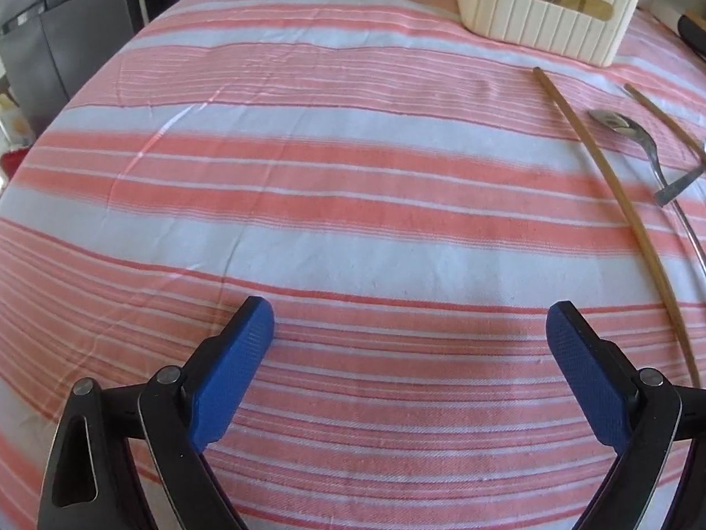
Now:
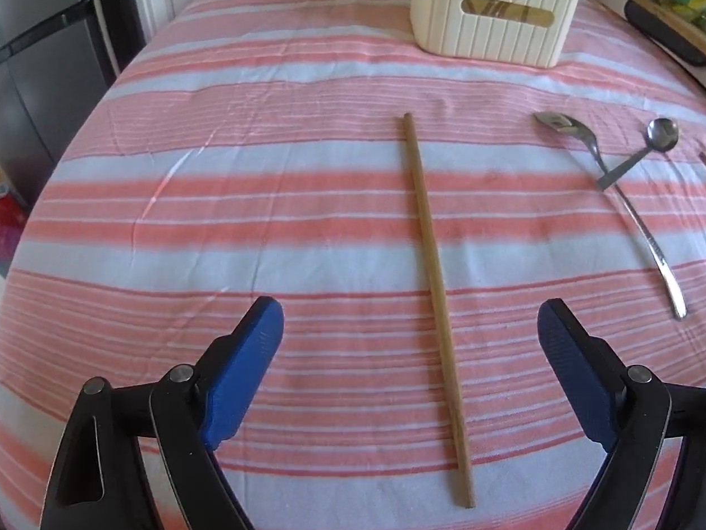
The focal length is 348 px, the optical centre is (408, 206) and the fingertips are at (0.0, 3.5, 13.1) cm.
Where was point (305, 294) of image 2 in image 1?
[289, 289]
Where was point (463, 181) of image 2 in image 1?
[503, 173]
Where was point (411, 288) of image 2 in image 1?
[425, 298]
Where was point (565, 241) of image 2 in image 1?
[618, 260]
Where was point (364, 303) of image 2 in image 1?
[362, 310]
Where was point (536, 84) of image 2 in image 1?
[590, 81]
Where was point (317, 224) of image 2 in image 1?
[318, 202]
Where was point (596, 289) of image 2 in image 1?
[648, 323]
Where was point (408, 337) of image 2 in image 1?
[413, 360]
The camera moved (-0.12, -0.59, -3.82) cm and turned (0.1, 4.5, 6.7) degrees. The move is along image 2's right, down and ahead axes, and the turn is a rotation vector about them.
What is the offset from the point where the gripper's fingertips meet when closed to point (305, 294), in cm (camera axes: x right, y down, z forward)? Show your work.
Match in image 1: (289, 289)
Lens distortion: small
With the camera's turn undone = (289, 289) rotated by (-0.1, -4.5, -6.7) degrees = (269, 307)
Parallax in x = 269 - 305 = -36 px
Pixels from centre = 269 - 408 = -139 px
Depth = (focal length * move right - pixels from centre * move ahead) / parallax = (348 * (-0.12) - (-139) * (-3.82)) / (-36) = (-41.76 - 530.98) / (-36) = -572.74 / (-36) = 15.9 cm
Right of the camera ~ -5.0 cm
Down from the camera ~ 4.2 cm
Offset = (right, down, depth) - fingertips = (-5.0, 4.2, 15.9) - (0.0, 3.5, 13.1) = (-5.0, 0.7, 2.8) cm
Is that point where the fingertips would close? no
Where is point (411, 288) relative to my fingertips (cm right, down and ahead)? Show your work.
Match in image 1: (425, 298)
Lens distortion: small
With the camera's turn undone = (425, 298) rotated by (-0.1, -4.5, -6.7) degrees = (408, 297)
Parallax in y = 297 - 288 = 9 px, too small to triangulate
Depth by eye ~ 16.1 cm
Right of the camera = (x - centre x) * depth / focal length = (411 - 408) * 16.1 / 348 = 0.1 cm
Down from the camera = (y - centre y) * depth / focal length = (288 - 206) * 16.1 / 348 = 3.8 cm
Offset = (right, down, depth) - fingertips = (0.1, 3.8, 16.1) - (0.0, 3.5, 13.1) = (0.1, 0.3, 3.0) cm
Is that point where the fingertips would close? no
